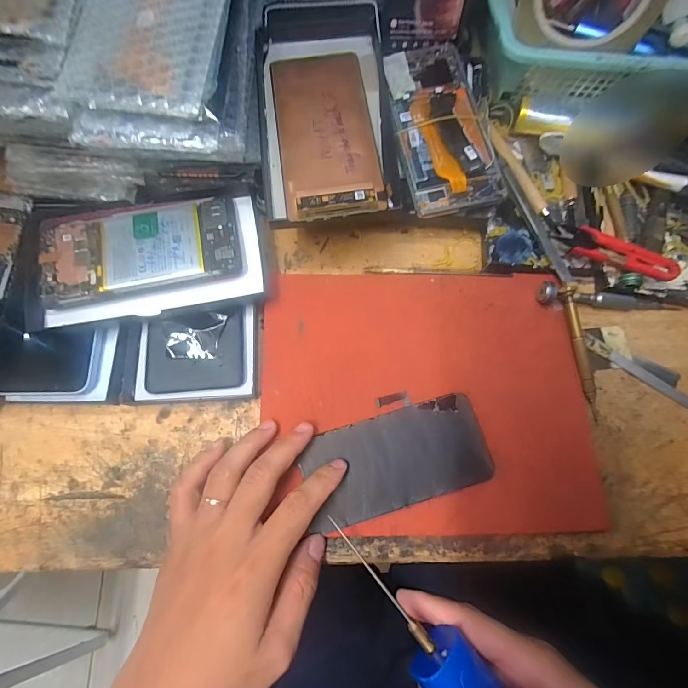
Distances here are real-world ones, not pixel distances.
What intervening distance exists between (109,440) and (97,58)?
0.837 feet

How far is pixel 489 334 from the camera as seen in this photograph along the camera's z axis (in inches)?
12.17

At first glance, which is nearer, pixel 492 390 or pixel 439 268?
pixel 492 390

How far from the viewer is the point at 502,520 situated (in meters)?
0.27

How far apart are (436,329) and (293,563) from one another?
202mm

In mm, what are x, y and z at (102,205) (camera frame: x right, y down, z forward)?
(-200, -115, 304)

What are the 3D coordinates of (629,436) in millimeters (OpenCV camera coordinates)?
(223, 72, 287)

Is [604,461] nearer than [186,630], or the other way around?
[186,630]

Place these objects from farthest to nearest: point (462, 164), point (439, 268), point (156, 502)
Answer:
1. point (439, 268)
2. point (462, 164)
3. point (156, 502)

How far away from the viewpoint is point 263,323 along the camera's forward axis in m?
0.30

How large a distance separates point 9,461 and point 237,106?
12.23 inches

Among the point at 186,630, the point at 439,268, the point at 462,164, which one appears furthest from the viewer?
the point at 439,268

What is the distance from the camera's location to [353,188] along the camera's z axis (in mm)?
267

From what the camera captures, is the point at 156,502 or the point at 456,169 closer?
the point at 156,502

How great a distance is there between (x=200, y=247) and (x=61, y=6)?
5.96 inches

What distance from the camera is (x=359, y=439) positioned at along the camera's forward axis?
27.6 cm

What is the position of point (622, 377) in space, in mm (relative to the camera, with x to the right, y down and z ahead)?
(228, 27, 301)

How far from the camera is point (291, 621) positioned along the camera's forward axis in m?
0.21

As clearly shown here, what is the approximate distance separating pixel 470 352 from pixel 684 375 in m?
0.18

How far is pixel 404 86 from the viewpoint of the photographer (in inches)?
12.60

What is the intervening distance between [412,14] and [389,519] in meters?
0.43

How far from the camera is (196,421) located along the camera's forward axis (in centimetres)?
28.8

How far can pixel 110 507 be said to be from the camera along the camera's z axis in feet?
0.88
